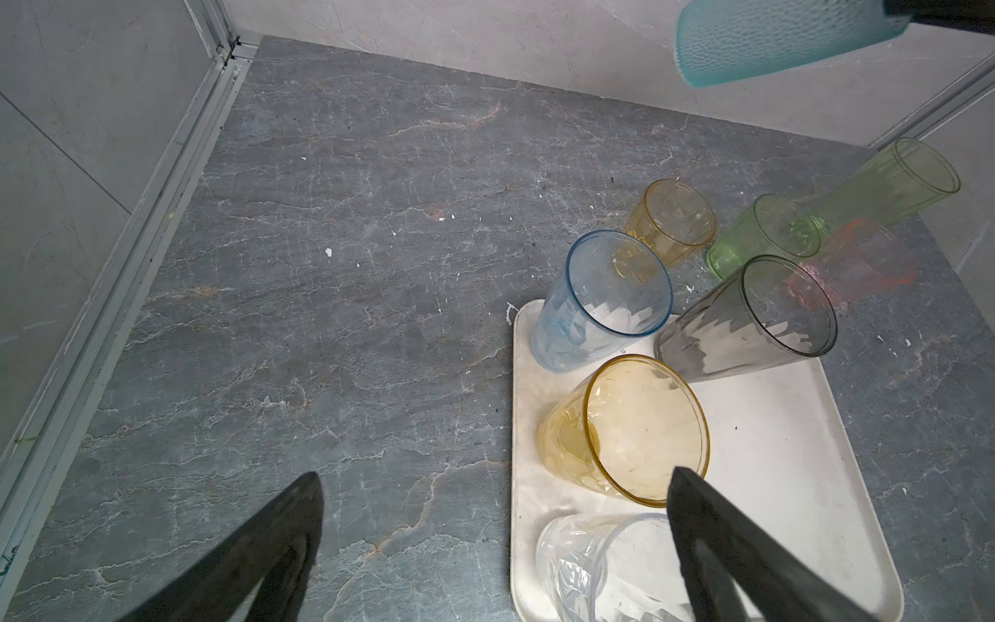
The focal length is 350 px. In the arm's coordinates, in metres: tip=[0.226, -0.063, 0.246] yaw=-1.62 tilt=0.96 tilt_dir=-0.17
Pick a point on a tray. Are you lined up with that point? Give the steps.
Tray: pixel (782, 467)
Going straight down, the gripper lands at: (447, 493)
Gap right in the image ≈ 0.350 m
Gap up in the image ≈ 0.020 m
Image right, in the arm's axes = (cos(yaw), sin(yaw)) = (cos(-1.62), sin(-1.62)) = (-0.049, -0.999)
Image up, in the arm's axes = (-sin(yaw), cos(yaw)) = (0.999, -0.049)
Move = gap right × image right + gap up × image up = 0.350 × (-0.049, -0.999) + 0.020 × (0.999, -0.049) = (0.003, -0.351) m
Goal = tip + move = (0.226, -0.063) + (0.003, -0.351) = (0.229, -0.414) m
Distance to move = √(0.003² + (-0.351)²) = 0.351 m
Lined up (within 0.02 m)? 0.351 ≥ 0.02, so no
